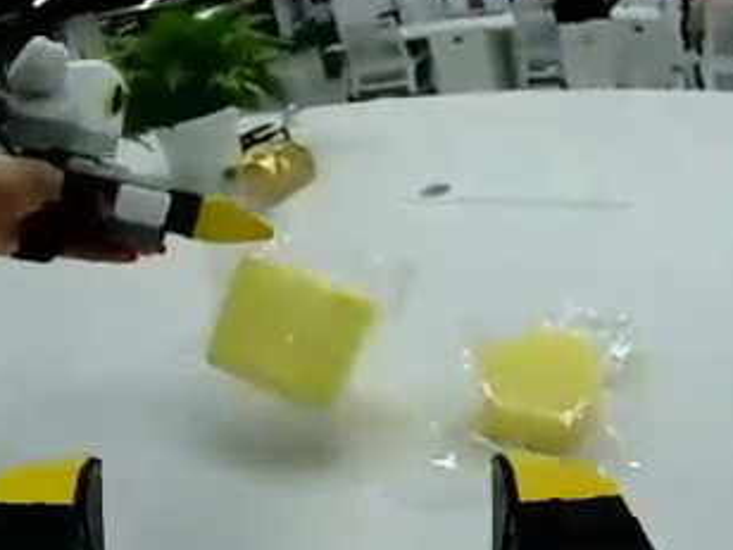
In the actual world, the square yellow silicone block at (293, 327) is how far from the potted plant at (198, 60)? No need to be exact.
0.63 meters
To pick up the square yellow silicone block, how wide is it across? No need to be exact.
0.09 meters
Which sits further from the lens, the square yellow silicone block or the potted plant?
the potted plant
